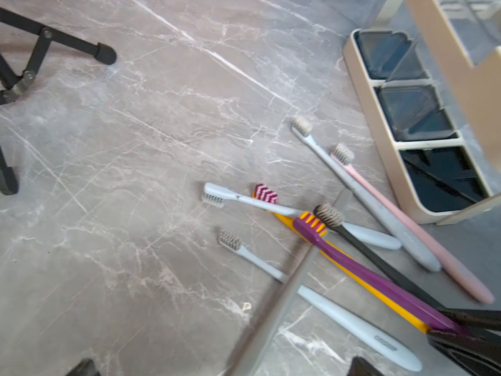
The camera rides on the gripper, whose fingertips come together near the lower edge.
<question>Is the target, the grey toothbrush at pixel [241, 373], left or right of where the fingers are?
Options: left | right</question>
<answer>right</answer>
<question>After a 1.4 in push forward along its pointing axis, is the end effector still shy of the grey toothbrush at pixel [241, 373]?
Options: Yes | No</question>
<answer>Yes</answer>
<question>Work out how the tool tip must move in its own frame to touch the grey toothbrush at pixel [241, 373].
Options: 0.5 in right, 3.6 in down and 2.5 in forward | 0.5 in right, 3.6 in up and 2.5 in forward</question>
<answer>0.5 in right, 3.6 in down and 2.5 in forward</answer>
